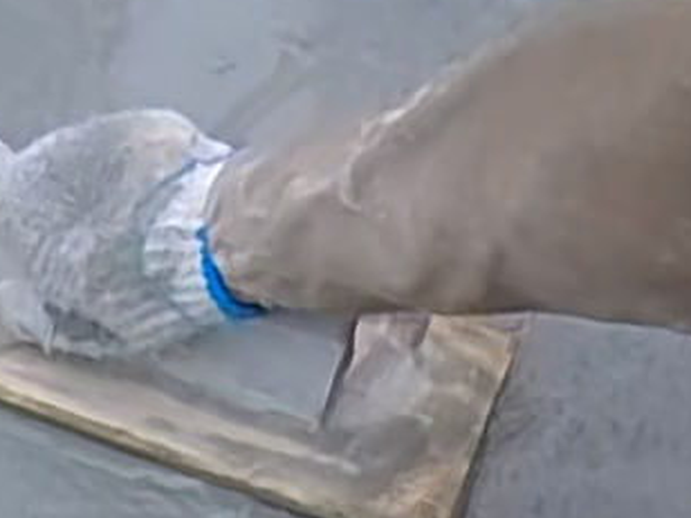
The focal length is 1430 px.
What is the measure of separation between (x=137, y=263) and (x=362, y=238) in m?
0.095

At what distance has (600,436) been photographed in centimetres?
64.4

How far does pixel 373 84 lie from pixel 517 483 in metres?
0.257

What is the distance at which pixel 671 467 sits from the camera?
2.095ft

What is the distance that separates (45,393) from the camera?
608mm

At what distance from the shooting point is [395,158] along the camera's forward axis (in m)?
0.471

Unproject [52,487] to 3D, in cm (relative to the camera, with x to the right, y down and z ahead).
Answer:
(-12.3, 9.6, 59.0)

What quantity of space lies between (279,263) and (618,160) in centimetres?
13.0

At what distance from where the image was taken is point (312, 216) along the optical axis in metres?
0.486

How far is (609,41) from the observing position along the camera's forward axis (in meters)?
0.430

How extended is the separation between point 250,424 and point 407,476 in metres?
0.070

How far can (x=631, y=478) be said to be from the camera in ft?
2.070

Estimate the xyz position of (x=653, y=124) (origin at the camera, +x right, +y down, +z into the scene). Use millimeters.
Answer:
(85, -37, 408)

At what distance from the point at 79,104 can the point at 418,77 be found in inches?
7.18

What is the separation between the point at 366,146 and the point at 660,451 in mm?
239

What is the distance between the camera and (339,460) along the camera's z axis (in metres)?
0.603

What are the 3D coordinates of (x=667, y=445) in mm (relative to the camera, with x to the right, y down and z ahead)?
(144, 84, 649)

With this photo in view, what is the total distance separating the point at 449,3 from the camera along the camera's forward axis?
823mm
